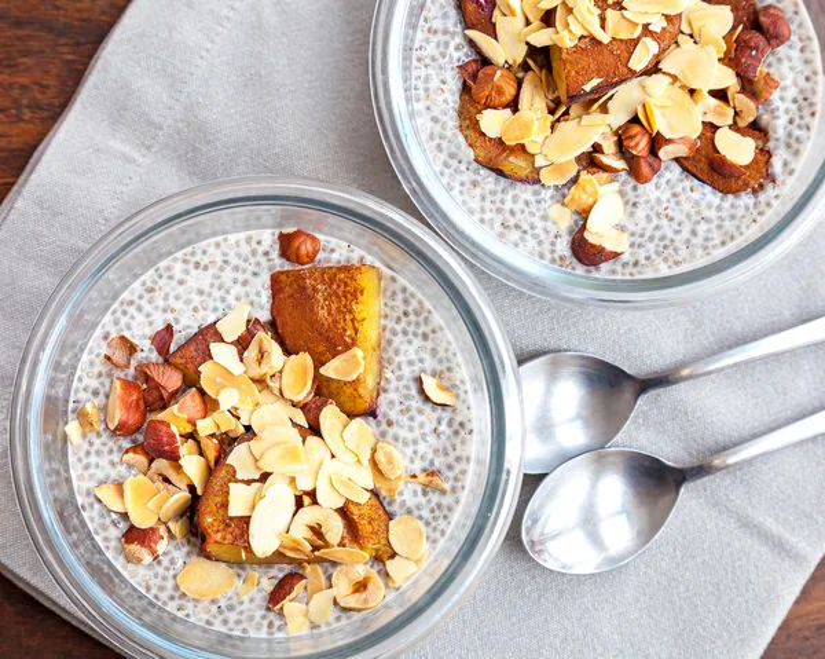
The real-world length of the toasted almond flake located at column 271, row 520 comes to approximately 1.9 centimeters.
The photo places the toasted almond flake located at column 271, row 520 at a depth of 33.7 centimeters.
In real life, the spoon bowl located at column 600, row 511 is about 4.8 centimeters long.
